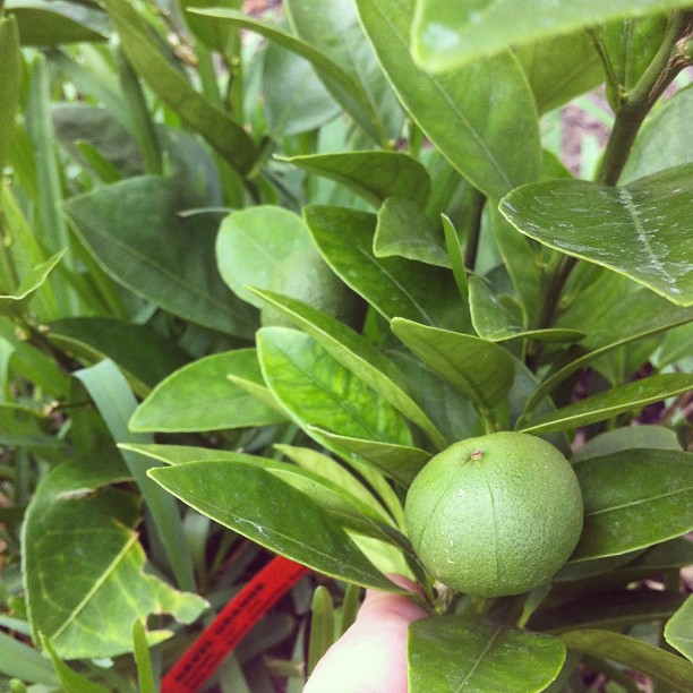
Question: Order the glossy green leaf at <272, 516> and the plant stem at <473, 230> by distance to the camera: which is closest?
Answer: glossy green leaf

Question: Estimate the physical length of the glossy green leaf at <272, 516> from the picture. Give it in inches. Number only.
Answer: 2.8

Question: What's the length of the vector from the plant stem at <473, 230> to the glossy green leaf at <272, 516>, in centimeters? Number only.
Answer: 12.4

